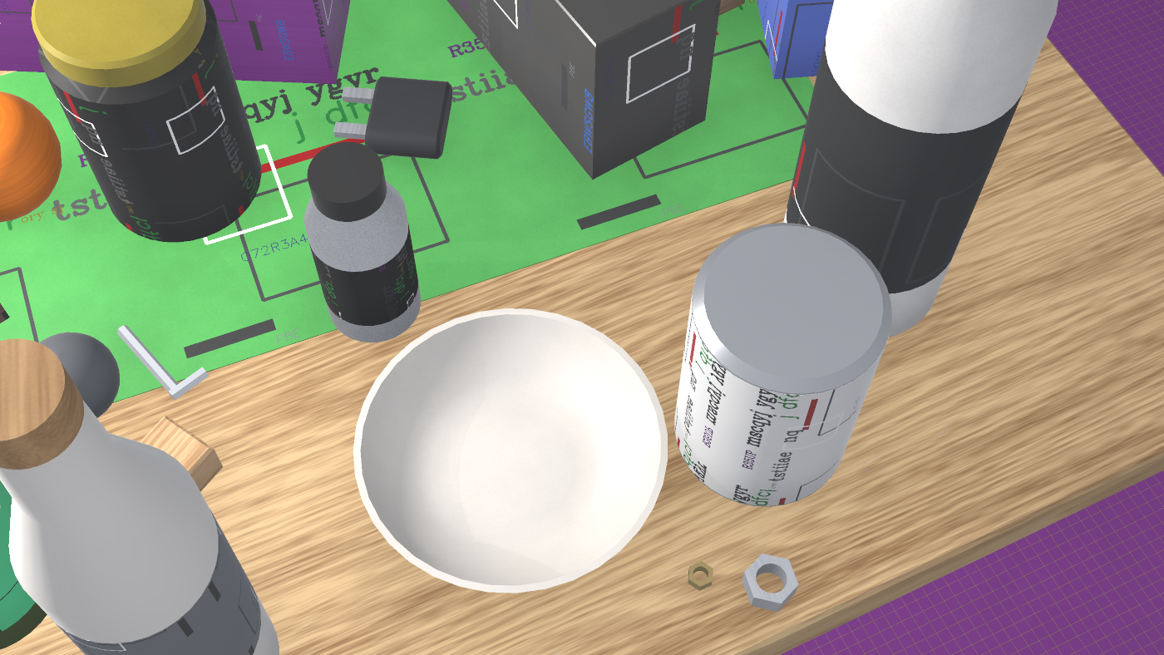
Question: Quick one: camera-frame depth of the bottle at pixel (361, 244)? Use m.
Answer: About 0.578 meters

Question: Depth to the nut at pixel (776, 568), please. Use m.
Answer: About 0.583 meters

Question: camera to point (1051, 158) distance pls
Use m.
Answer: About 0.697 meters

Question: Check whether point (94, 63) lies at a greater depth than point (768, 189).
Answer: No

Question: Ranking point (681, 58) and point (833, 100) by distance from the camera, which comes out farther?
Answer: Point (681, 58)

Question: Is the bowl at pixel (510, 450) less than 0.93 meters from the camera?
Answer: Yes

